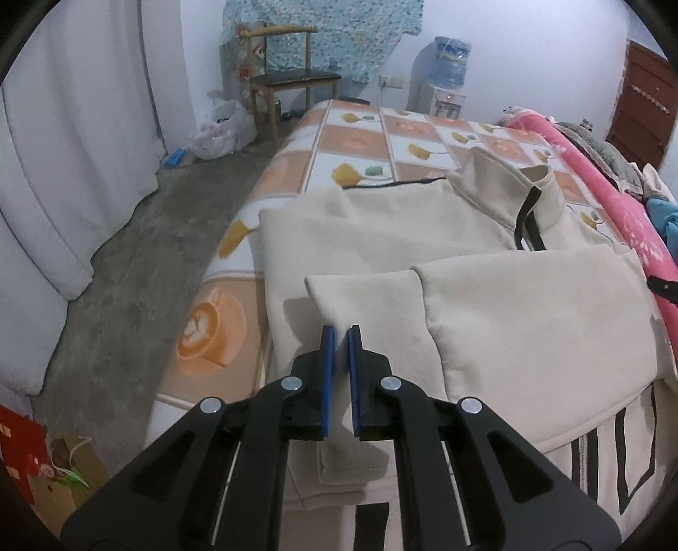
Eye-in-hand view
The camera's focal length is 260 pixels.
<question>From the camera's point of view, is the surface at (360, 299) more than 8.3 cm away? Answer in JSON.</question>
<answer>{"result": true}</answer>
<question>How far does the surface at (532, 274) lie from the point of view of this shot? [cm] Answer in JSON.</question>
<answer>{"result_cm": 16.8}</answer>
<question>Find which of the surface at (307, 85) and the surface at (164, 273) lies farther from the camera. Answer in JSON.</question>
<answer>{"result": "surface at (307, 85)"}</answer>
